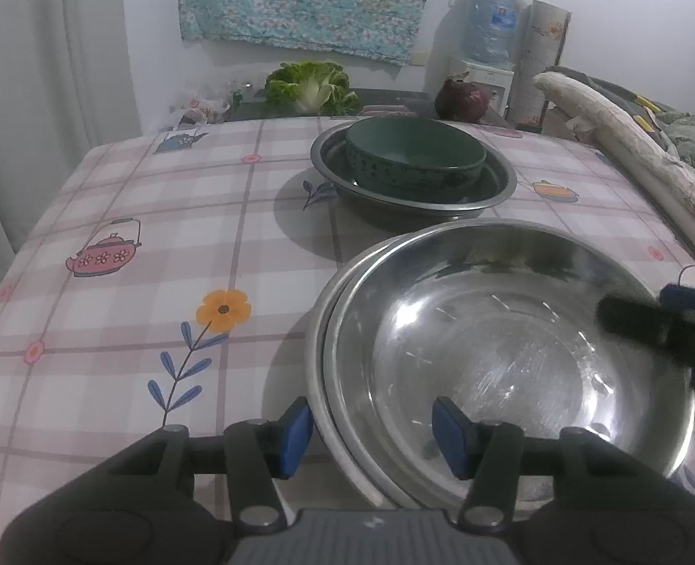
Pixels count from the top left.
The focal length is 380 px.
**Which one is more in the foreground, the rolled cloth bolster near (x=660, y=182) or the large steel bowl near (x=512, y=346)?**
Checking the rolled cloth bolster near (x=660, y=182) against the large steel bowl near (x=512, y=346), the one with less depth is the large steel bowl.

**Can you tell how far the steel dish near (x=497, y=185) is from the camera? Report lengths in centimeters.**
The z-distance from the camera to the steel dish near (x=497, y=185) is 27.6cm.

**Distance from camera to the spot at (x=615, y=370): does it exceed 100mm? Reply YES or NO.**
YES

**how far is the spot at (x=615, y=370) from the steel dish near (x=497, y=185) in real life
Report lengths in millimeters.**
The steel dish near (x=497, y=185) and the spot at (x=615, y=370) sit about 167mm from each other.

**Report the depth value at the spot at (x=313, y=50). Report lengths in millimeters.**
From the lens, the spot at (x=313, y=50) is about 1700mm away.

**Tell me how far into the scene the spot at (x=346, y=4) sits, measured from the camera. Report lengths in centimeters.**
The distance from the camera to the spot at (x=346, y=4) is 155.0cm.

